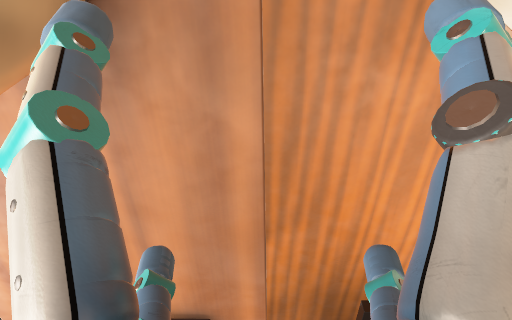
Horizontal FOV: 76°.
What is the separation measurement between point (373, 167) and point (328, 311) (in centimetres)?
63.9

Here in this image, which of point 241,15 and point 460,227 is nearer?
point 460,227

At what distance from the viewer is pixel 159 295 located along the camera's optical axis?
128 mm

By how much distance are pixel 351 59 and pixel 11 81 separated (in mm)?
616

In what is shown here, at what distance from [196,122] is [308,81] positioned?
0.505 metres

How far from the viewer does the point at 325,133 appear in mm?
755

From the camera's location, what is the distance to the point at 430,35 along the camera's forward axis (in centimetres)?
8.8

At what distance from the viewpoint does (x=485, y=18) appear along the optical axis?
7.2 centimetres

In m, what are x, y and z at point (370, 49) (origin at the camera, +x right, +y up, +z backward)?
(0.223, 0.215, -0.644)

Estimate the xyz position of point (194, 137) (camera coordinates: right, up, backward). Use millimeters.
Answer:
(-42, 16, -228)

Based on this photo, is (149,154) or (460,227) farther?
(149,154)

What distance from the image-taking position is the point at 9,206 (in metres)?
0.054

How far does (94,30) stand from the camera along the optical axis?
85 millimetres

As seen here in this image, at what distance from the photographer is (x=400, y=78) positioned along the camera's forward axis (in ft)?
2.219

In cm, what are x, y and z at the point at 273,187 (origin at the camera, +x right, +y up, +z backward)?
(4.5, -7.1, -85.1)

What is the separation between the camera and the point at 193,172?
0.807ft

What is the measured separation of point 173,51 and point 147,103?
1.58 inches

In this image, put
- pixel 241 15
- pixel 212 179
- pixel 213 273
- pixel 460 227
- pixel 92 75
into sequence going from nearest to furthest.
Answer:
pixel 460 227 < pixel 92 75 < pixel 241 15 < pixel 212 179 < pixel 213 273

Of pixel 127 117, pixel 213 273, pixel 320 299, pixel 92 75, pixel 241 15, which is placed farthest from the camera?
pixel 320 299

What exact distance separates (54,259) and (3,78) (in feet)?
0.390

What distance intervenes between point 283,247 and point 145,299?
89.3cm

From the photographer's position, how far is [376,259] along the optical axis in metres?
0.144

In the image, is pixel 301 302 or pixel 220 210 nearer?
pixel 220 210
